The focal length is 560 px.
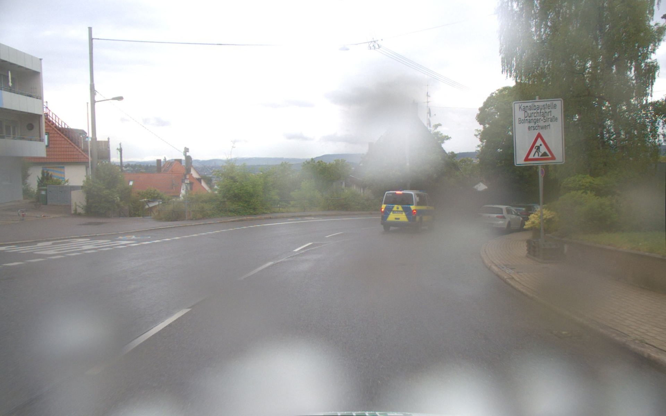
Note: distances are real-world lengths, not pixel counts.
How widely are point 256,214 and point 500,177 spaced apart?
37264 millimetres

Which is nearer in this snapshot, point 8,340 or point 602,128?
point 8,340

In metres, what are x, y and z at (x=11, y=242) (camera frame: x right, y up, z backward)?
(-10.21, -1.13, -17.48)

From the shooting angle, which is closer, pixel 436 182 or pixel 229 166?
pixel 229 166

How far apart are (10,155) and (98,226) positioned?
13196 mm

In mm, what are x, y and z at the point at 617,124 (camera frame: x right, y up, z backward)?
(14727, 4021, -29523)

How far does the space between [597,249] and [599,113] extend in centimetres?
2194

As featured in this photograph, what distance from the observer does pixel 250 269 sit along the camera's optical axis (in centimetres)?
1265

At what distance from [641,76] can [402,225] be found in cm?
1891

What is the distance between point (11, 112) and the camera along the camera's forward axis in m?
34.6

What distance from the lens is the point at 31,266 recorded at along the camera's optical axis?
12.2 meters

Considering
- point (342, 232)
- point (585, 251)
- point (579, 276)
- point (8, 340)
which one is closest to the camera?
point (8, 340)

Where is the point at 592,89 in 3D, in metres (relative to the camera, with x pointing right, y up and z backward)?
(13.59, 5.87, -30.00)

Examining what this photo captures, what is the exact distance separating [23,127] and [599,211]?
3816 cm

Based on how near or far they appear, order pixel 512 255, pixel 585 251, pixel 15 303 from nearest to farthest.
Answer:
pixel 15 303 → pixel 585 251 → pixel 512 255

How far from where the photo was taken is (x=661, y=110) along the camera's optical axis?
1247 inches

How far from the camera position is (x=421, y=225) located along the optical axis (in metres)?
27.1

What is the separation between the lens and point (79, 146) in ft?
178

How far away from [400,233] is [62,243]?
50.2ft

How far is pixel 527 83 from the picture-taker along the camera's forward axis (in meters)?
29.0

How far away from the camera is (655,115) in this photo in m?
32.0

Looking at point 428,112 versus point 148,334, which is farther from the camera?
point 428,112

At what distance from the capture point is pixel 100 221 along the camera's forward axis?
1195 inches
